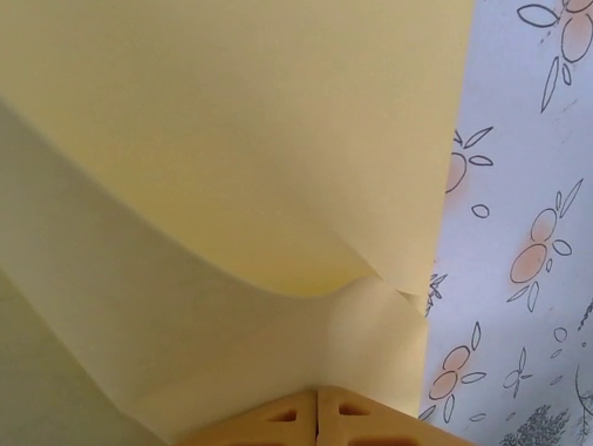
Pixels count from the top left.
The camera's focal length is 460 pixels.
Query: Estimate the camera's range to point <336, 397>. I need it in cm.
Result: 8.4
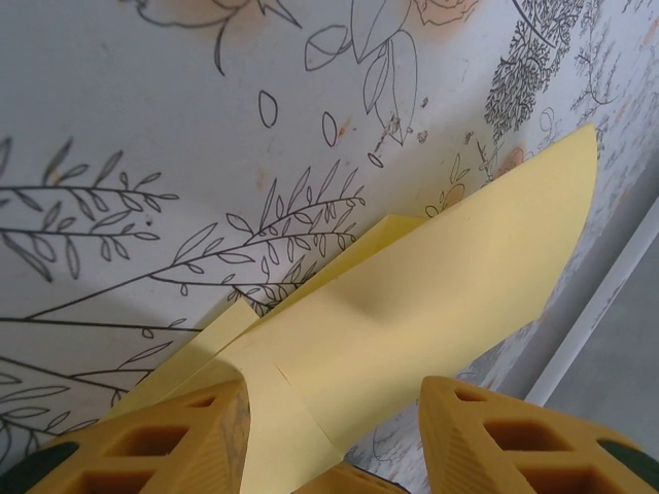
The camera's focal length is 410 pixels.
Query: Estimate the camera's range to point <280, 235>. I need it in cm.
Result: 8.1
